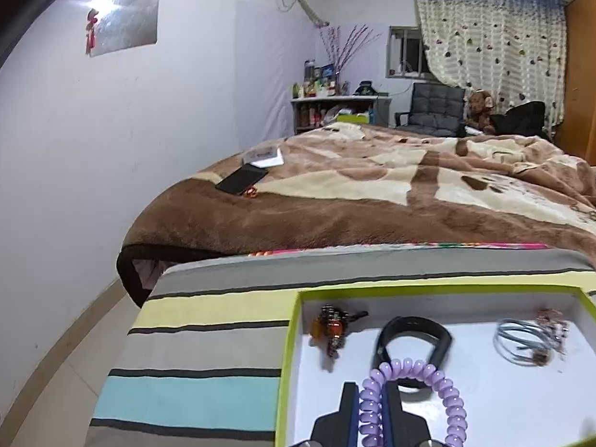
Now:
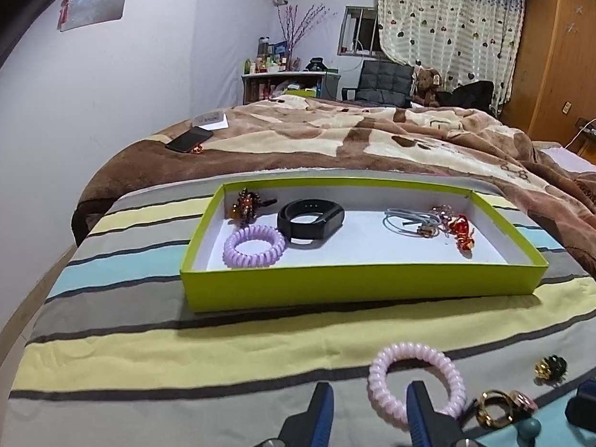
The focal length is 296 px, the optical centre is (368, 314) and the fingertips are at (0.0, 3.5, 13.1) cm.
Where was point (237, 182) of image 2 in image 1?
[317, 287]
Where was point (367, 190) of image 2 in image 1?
[470, 297]
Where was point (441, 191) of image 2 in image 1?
[548, 292]
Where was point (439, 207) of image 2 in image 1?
[546, 310]
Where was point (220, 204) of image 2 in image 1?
[298, 318]
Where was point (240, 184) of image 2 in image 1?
[321, 292]
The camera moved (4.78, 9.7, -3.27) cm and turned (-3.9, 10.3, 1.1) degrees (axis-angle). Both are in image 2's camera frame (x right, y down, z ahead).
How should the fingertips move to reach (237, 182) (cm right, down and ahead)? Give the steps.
Same point in image 1: (317, 287)
Lens distortion: too large to triangulate
Depth by eye ≈ 25.2 cm
Right of the camera ≈ -13.0 cm
Down from the camera ≈ -13.0 cm
Offset = (right, down, depth) - fingertips = (-13.0, -13.0, 25.2) - (0.0, 3.5, 13.1) = (-13.0, -16.5, 12.1) cm
Between the fingers? no
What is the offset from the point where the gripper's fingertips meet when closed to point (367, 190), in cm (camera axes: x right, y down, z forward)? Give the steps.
Same point in image 1: (470, 297)
Lens distortion: too large to triangulate
Depth by eye ≈ 29.2 cm
Right of the camera ≈ -0.1 cm
Down from the camera ≈ -13.1 cm
Offset = (right, down, depth) - fingertips = (-0.1, -13.1, 29.2) - (0.0, 3.5, 13.1) = (-0.1, -16.6, 16.1) cm
Between the fingers? no
